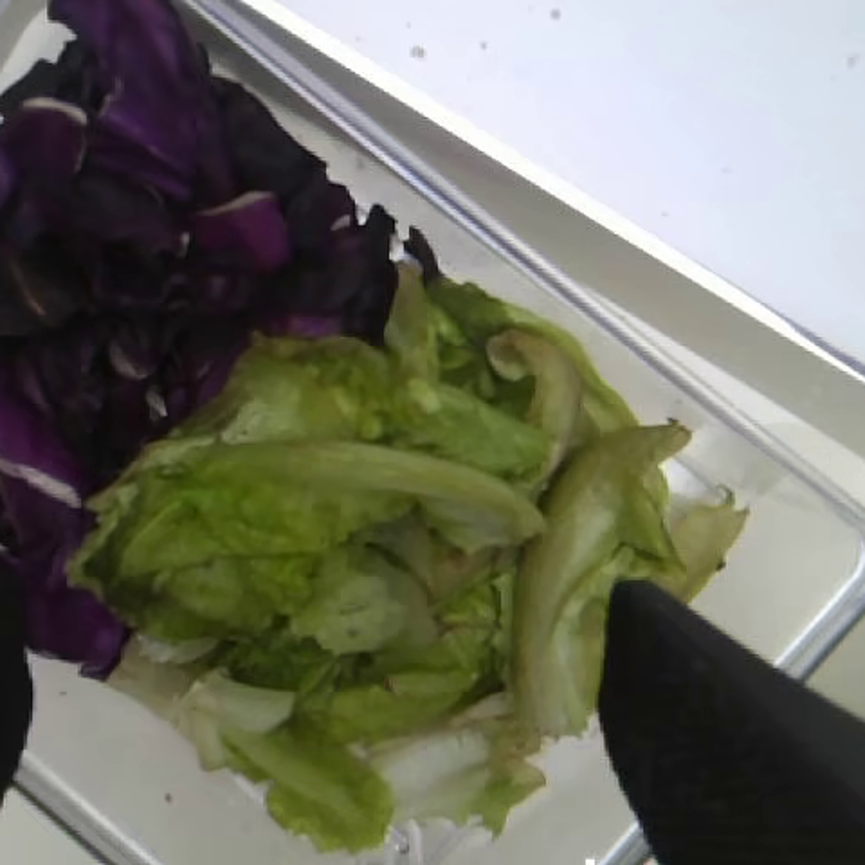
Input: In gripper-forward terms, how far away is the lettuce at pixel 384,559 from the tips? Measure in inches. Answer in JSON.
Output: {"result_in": 2.3}
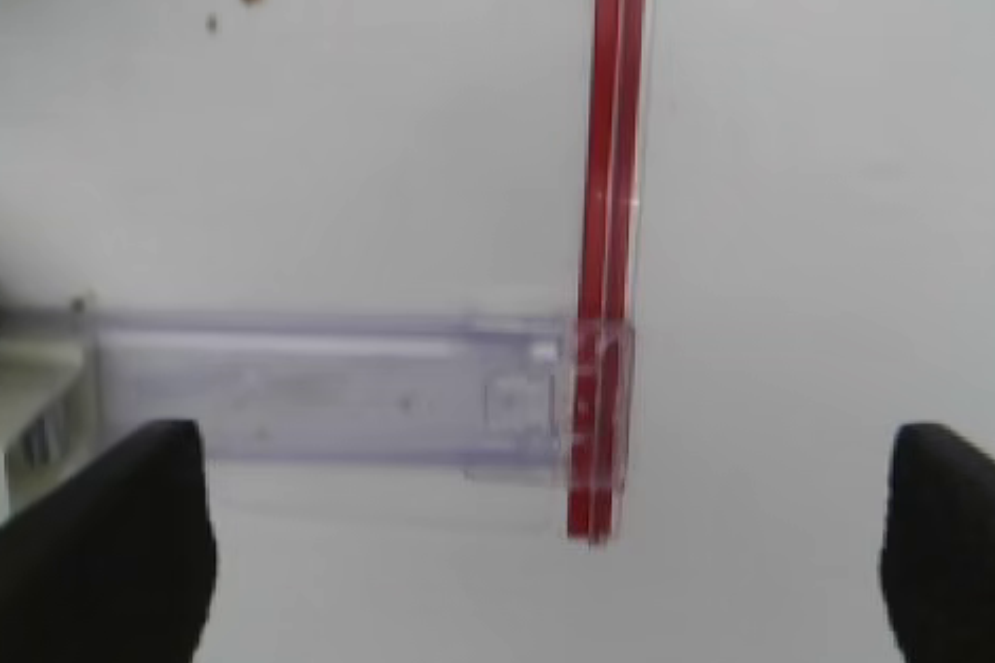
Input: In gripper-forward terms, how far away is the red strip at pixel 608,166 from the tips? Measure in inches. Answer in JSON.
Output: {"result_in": 4.2}
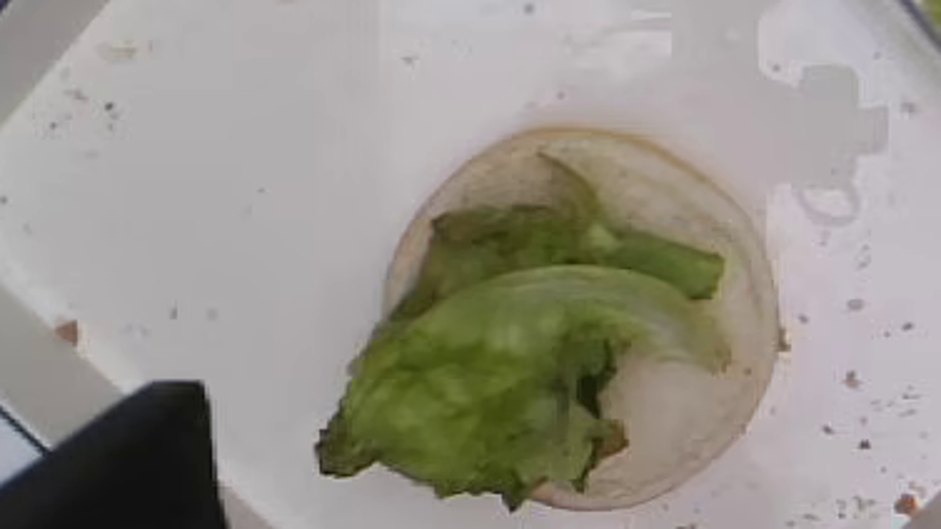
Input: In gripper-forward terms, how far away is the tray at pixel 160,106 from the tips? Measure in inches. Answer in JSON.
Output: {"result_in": 7.3}
